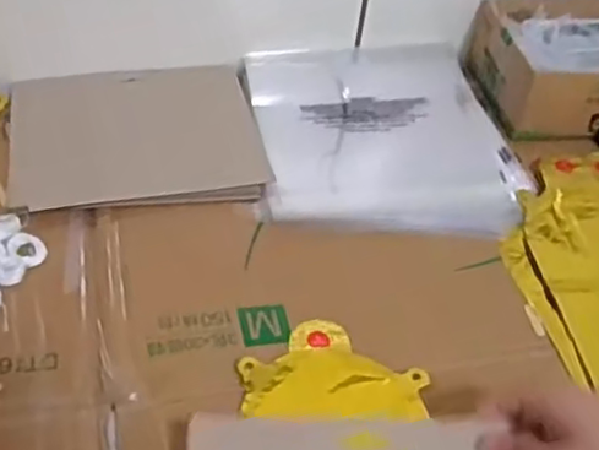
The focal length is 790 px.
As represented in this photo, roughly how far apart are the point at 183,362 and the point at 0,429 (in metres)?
0.119

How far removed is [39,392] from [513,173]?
0.411 metres

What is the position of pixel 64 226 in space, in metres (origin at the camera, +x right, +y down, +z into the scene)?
(-0.176, 0.001, 0.585)

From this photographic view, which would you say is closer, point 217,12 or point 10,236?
point 10,236

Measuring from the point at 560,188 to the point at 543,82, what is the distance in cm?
9.5

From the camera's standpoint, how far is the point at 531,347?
56.2 cm

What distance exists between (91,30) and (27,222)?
8.25 inches

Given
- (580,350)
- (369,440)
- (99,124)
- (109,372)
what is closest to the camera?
(369,440)

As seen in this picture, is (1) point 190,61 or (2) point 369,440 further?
(1) point 190,61

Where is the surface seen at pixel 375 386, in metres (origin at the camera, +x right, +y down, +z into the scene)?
(0.048, 0.104, 0.517)

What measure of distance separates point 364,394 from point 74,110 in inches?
14.14

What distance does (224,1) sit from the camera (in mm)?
717

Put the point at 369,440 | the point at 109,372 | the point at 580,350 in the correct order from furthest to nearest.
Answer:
1. the point at 580,350
2. the point at 109,372
3. the point at 369,440

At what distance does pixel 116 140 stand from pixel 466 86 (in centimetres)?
32.6

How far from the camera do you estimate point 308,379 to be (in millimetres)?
515

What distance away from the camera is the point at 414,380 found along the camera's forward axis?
52.2 cm

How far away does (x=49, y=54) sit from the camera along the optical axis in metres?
0.694

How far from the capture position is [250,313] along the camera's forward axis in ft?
1.809

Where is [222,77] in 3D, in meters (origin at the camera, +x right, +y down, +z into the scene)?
(-0.072, -0.137, 0.733)

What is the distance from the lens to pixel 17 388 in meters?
0.494

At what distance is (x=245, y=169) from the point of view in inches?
25.41

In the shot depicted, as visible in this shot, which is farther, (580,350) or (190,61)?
(190,61)

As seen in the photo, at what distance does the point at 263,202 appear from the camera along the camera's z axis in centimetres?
62.5
